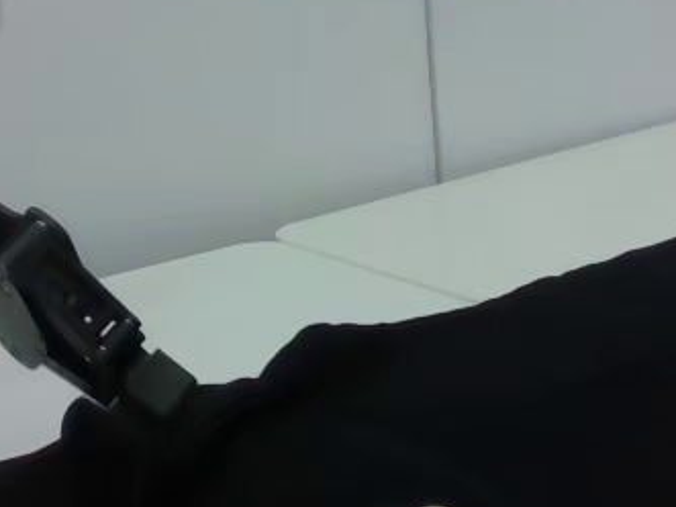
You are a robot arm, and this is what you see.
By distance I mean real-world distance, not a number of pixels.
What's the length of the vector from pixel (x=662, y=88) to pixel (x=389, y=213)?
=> Best guess: 0.344 meters.
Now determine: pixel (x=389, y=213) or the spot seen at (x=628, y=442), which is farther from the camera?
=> Looks like pixel (x=389, y=213).
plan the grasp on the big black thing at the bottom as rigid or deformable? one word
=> deformable
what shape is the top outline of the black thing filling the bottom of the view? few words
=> uneven and wavy, rising to the right
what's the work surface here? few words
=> white tabletops, side by side
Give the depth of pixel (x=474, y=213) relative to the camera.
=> That's 0.894 meters.
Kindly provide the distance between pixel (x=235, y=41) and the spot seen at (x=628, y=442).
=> Looks like 0.492 meters.
